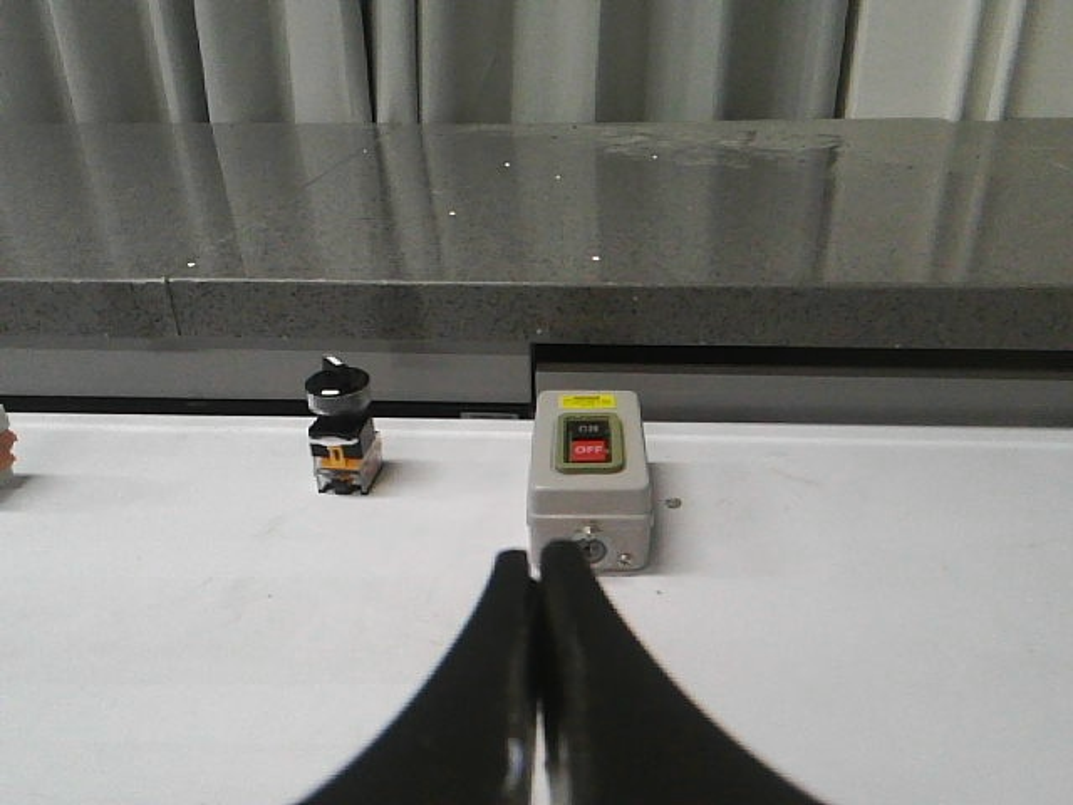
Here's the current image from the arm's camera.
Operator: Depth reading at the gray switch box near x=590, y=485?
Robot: 378 millimeters
